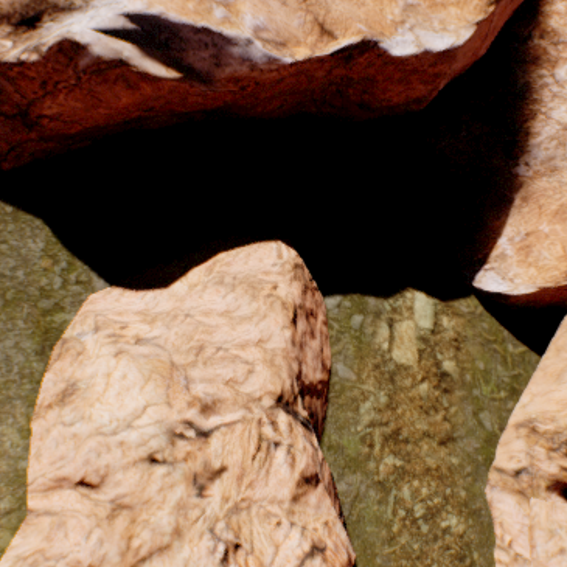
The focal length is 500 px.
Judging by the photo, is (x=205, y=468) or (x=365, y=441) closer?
(x=205, y=468)

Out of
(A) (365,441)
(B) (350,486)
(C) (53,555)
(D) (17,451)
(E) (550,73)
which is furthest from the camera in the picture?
(E) (550,73)

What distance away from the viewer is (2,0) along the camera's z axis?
1670cm

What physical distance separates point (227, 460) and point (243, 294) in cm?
618

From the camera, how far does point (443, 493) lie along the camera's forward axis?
66.2 ft

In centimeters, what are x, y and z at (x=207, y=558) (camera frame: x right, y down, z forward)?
(-194, 714, 1289)

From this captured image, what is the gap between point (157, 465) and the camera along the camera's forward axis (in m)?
13.5

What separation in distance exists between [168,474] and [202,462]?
97 cm

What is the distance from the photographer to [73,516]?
12888 millimetres

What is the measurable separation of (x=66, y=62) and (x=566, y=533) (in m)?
25.1

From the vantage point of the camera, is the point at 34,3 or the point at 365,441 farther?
the point at 365,441

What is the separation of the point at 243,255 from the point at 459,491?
13459mm

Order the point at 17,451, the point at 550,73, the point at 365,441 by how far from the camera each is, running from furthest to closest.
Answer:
the point at 550,73 → the point at 365,441 → the point at 17,451

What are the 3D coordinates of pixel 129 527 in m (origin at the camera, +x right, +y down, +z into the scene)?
(-3.85, 6.18, 12.70)

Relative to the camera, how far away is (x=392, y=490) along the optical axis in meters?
19.2

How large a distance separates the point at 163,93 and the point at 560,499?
904 inches

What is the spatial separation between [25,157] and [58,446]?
1044cm

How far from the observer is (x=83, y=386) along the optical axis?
15121 millimetres

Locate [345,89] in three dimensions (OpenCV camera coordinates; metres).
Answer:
(3.03, -9.23, 23.75)

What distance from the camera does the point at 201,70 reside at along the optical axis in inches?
723

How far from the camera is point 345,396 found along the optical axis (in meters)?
20.5

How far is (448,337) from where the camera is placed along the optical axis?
2454 cm

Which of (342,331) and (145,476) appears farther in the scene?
(342,331)
